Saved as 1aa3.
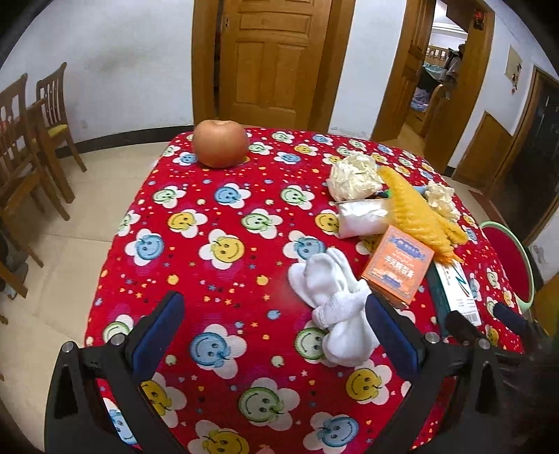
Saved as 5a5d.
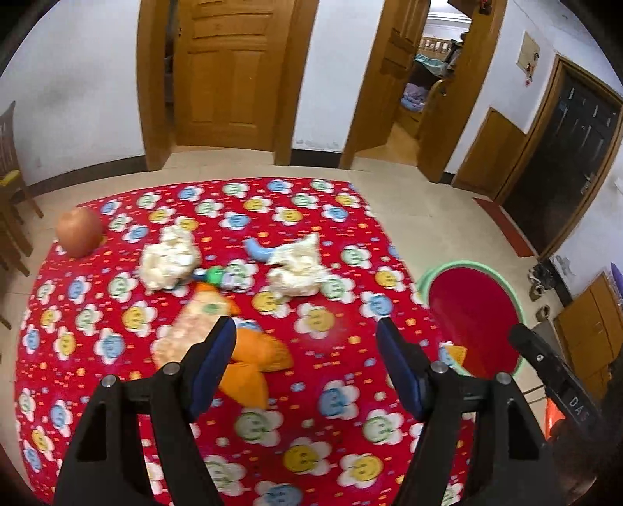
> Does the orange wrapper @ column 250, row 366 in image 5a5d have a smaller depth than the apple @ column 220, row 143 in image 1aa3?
yes
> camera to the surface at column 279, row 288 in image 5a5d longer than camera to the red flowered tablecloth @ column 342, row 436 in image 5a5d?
yes
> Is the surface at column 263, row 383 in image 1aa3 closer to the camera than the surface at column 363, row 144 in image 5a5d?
yes
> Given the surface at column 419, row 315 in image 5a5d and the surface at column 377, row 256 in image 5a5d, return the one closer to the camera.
the surface at column 419, row 315 in image 5a5d
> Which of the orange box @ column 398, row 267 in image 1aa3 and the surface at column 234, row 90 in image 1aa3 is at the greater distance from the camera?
the surface at column 234, row 90 in image 1aa3
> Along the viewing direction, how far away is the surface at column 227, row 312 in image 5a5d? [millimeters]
approx. 205 millimeters
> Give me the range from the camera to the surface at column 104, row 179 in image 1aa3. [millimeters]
approx. 1098 millimeters
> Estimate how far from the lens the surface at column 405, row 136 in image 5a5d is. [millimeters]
approx. 2623 millimeters
